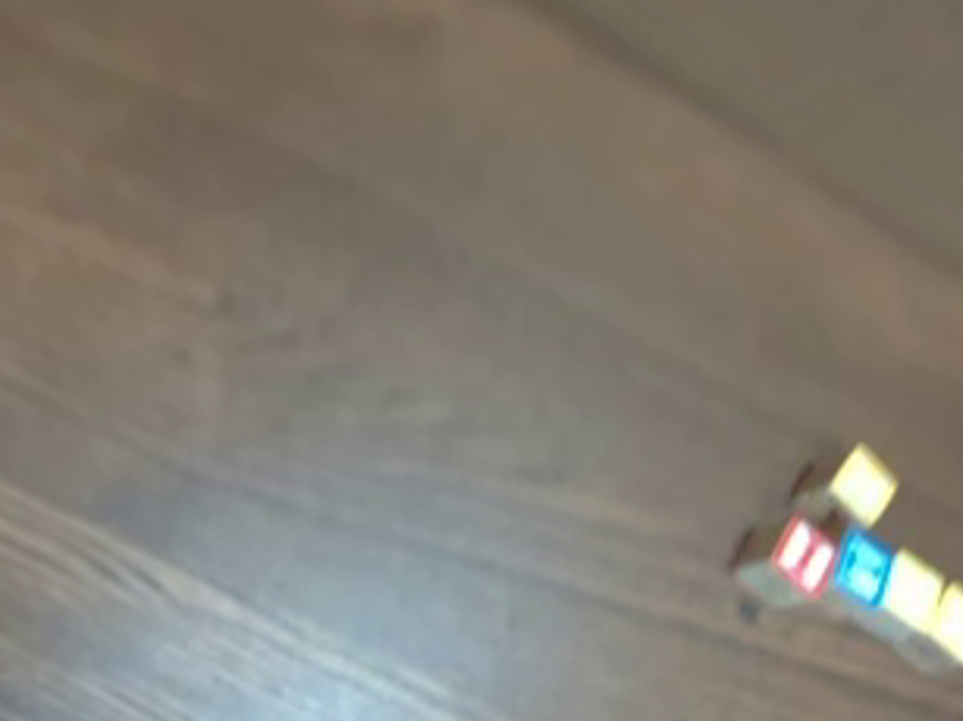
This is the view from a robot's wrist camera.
The image puts the red-and-white cube at (x=782, y=568) at a depth of 0.484 metres.
Width-wise, the red-and-white cube at (x=782, y=568) comes in at 0.043 metres.
The distance separating the red-and-white cube at (x=782, y=568) and the blue block at (x=867, y=556) is roughly 0.051 metres.
